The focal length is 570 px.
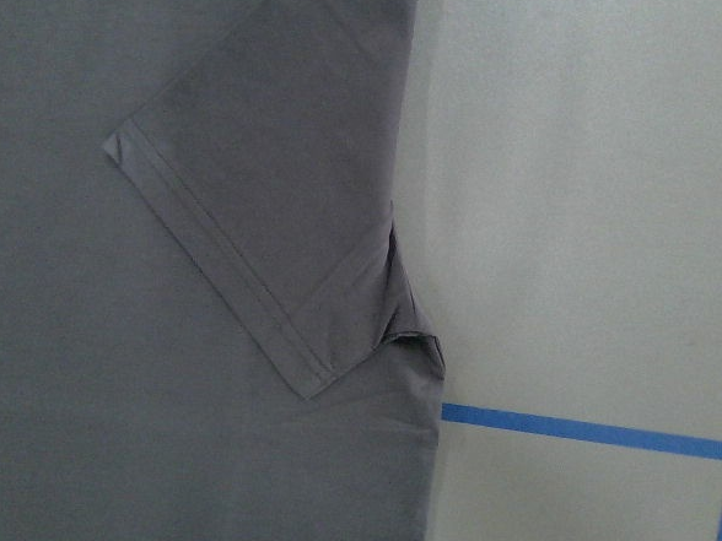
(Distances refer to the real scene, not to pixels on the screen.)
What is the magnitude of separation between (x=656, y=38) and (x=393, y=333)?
193 mm

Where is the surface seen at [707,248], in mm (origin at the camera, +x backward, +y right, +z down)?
(-276, 171, -11)

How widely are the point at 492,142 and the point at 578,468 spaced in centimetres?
17.4

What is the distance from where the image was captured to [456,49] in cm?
28.2

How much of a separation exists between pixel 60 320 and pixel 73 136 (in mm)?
102

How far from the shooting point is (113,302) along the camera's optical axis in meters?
0.315

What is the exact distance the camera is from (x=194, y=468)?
0.317m

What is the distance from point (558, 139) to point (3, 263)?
1.009 ft

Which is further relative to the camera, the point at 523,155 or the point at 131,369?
the point at 131,369

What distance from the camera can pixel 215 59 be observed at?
29.6 centimetres

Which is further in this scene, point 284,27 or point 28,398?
point 28,398

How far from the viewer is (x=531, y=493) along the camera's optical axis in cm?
29.8

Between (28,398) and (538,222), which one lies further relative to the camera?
(28,398)

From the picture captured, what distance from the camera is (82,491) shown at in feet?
1.075

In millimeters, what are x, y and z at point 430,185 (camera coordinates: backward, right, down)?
(-290, 36, -44)

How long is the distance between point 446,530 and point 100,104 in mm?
295

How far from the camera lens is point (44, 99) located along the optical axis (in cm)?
30.9

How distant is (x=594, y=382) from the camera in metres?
0.289

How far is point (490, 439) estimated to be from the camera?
0.980 feet

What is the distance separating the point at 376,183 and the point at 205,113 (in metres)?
0.097

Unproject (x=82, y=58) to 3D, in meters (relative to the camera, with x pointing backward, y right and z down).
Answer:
(-0.305, -0.149, -0.114)
